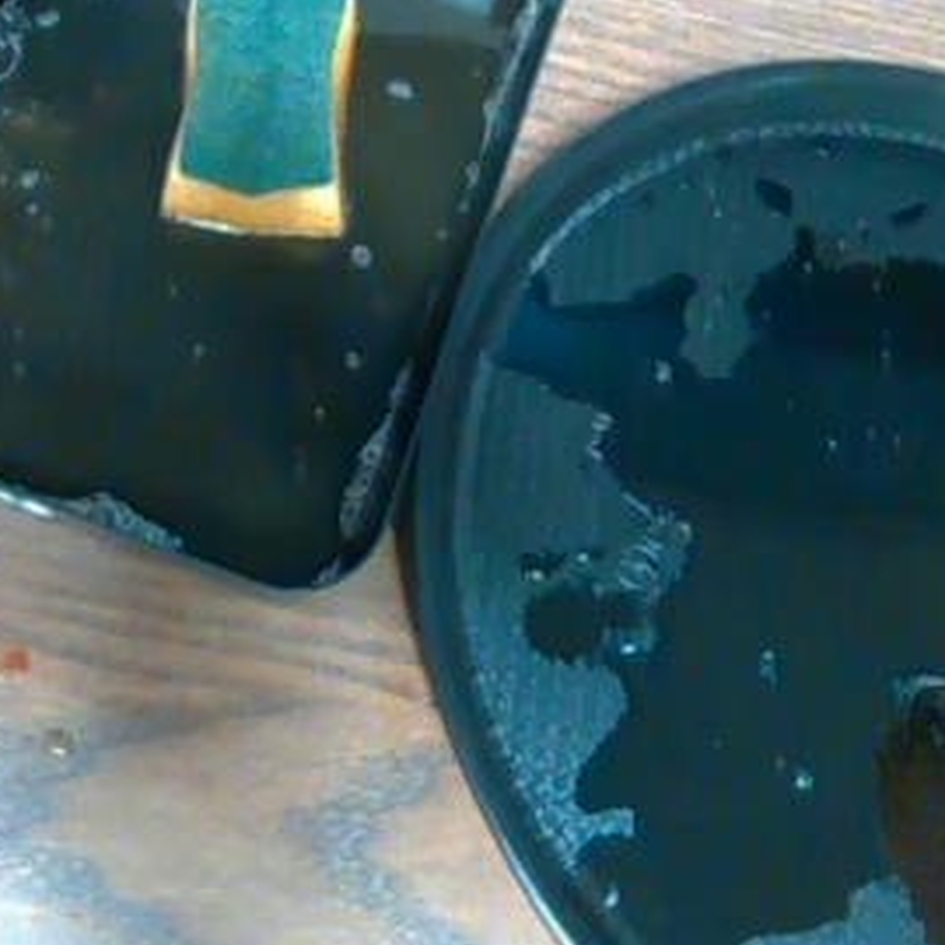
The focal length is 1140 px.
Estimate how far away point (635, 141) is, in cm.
39.9
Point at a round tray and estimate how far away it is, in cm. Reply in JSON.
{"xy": [908, 407], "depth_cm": 37.9}
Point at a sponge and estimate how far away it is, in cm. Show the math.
Position in the image: (253, 169)
Opposite edges: (182, 90), (345, 110)
Apparent size = sqrt((345 - 182)^2 + (110 - 90)^2) = 164 px
Actual size ≈ 5.1 cm
Depth = focal length * actual size / apparent size = 1140 * 5.1 / 164 = 35.5 cm
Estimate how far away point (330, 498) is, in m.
0.33
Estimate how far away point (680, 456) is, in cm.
35.8
